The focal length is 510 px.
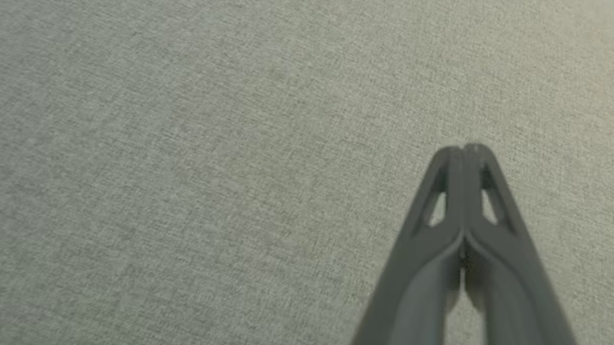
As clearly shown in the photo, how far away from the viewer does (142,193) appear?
21.3 cm

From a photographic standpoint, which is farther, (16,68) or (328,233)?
(16,68)

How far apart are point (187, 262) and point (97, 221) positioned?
3.5cm

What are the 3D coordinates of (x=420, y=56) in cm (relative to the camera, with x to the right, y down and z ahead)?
(6.5, -6.7, 28.3)

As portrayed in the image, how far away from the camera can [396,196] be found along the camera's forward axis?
0.739ft

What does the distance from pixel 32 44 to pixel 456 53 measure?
0.686ft

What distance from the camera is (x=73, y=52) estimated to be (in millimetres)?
244

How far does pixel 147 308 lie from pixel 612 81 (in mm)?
308

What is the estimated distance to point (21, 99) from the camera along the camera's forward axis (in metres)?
0.227

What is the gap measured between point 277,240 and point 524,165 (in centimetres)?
13.1

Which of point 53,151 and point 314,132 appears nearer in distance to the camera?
point 53,151

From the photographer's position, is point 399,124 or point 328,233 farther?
point 399,124

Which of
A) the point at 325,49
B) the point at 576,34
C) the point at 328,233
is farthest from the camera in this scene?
the point at 576,34

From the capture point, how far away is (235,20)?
0.273m

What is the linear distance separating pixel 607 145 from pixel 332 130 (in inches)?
6.53

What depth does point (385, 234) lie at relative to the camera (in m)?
0.216

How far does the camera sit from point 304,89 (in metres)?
0.251

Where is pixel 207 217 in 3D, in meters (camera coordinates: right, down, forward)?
(-0.036, 0.017, 0.211)

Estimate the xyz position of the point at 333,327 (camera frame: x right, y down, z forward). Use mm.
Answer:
(11, 58, 196)

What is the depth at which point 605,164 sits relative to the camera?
25.6 cm

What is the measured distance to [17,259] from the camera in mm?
196

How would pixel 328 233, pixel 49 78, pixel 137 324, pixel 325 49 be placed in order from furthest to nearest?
pixel 325 49 → pixel 49 78 → pixel 328 233 → pixel 137 324

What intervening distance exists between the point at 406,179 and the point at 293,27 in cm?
10.8
